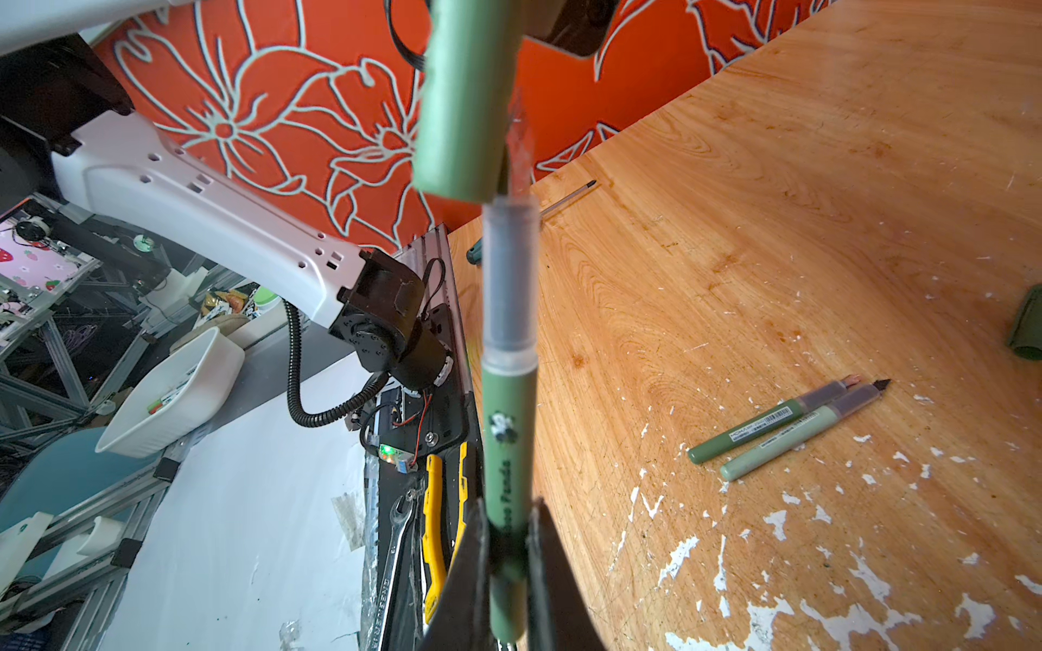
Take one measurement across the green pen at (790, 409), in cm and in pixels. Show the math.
Physical size ≈ 12.5 cm
Edges: (690, 459), (859, 376)
Size in pixels = √((859 − 690)² + (459 − 376)²) = 188 px
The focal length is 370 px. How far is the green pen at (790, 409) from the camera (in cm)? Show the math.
Depth = focal length × physical size ÷ size in pixels = 370 × 12.5 ÷ 188 = 24.6 cm
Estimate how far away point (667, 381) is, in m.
0.313
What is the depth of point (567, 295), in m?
0.426
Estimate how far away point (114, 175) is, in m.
0.249
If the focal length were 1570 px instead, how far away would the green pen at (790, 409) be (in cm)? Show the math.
Depth = focal length × physical size ÷ size in pixels = 1570 × 12.5 ÷ 188 = 104.4 cm
